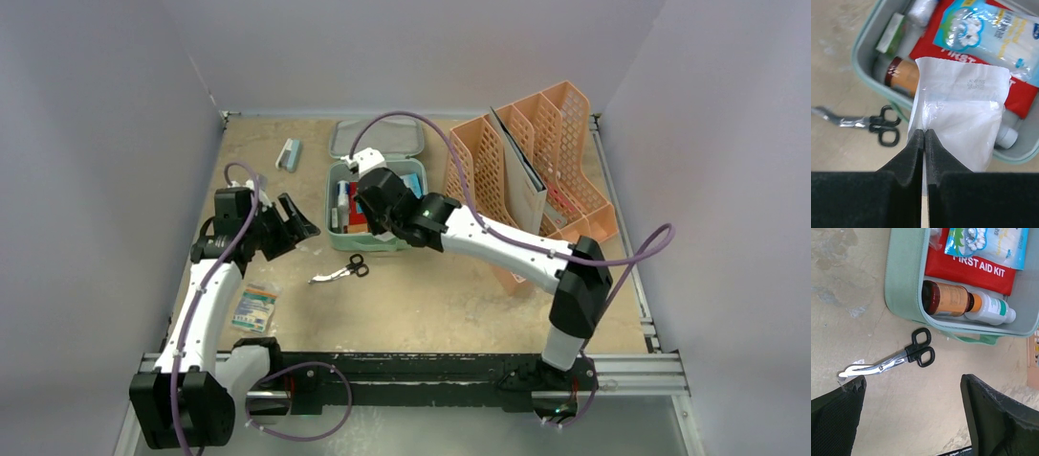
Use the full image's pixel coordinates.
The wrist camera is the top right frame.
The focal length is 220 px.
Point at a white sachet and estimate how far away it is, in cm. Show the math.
Location: (961, 102)
Edges: (911, 109), (1001, 120)
Span in the image = sqrt((1001 - 911)^2 + (120 - 109)^2) = 91 px
Actual span ≈ 7.6 cm
Depth = focal length * actual span / span in the image = 220 * 7.6 / 91 = 18.4 cm
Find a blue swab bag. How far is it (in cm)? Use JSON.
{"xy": [1001, 36], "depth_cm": 29.9}
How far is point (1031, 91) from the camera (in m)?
0.311
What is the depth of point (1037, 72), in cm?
30.5
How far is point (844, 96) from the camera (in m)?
0.338
